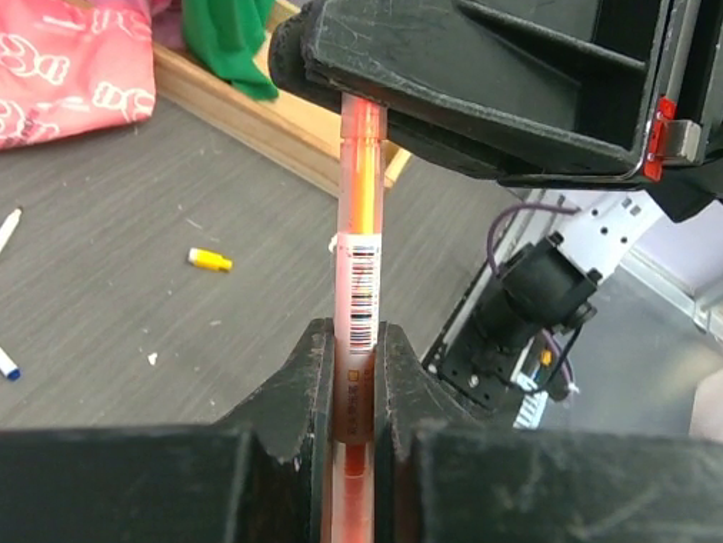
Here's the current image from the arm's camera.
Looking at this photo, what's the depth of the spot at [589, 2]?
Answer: 13.6cm
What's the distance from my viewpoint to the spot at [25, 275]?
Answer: 46.8cm
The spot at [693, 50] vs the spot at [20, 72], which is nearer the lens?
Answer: the spot at [693, 50]
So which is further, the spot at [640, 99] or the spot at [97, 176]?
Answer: the spot at [97, 176]
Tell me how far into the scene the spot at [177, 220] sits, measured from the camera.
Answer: 55.6cm
